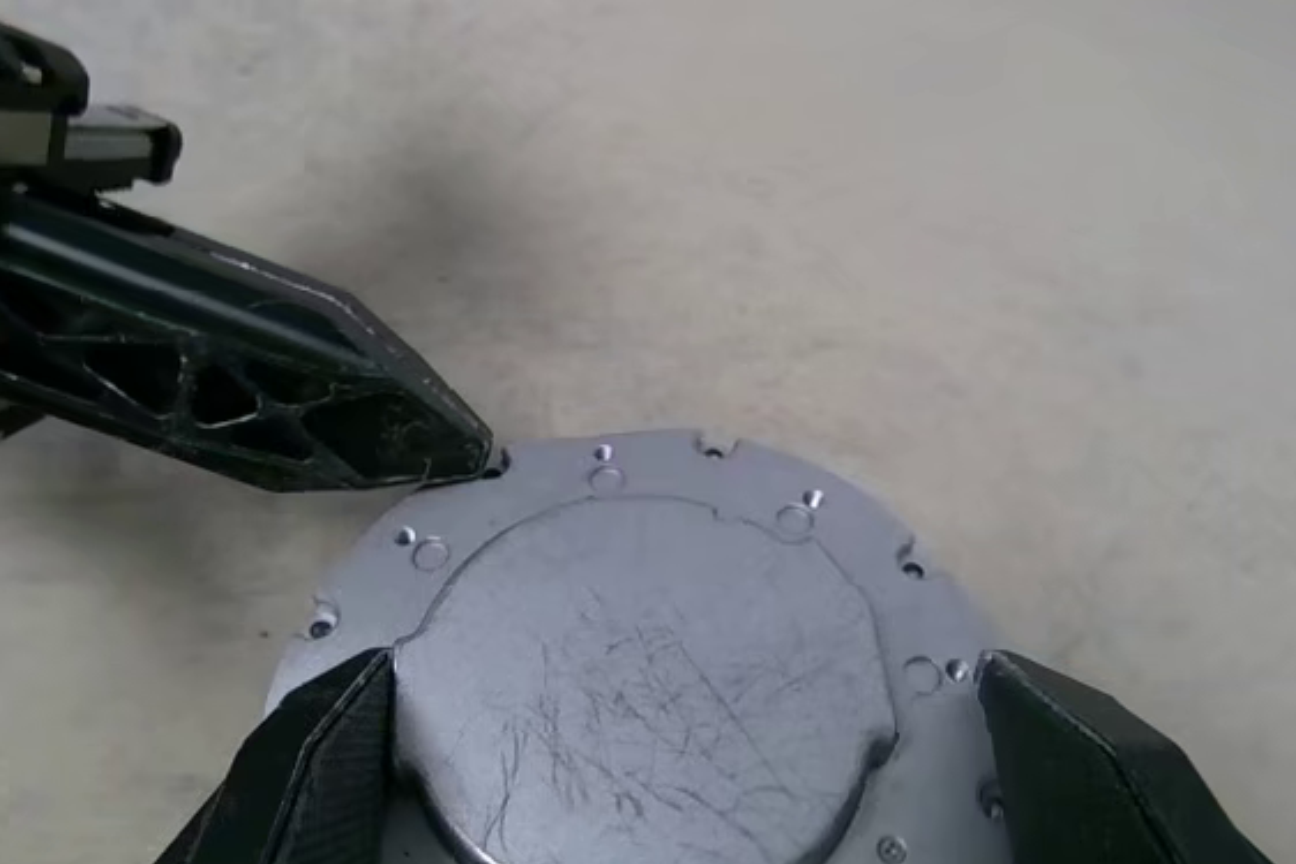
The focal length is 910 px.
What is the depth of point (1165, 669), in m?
0.139
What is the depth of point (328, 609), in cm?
10.8
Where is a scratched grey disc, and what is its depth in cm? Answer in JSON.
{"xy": [699, 849], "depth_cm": 8.6}
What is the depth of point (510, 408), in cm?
18.2
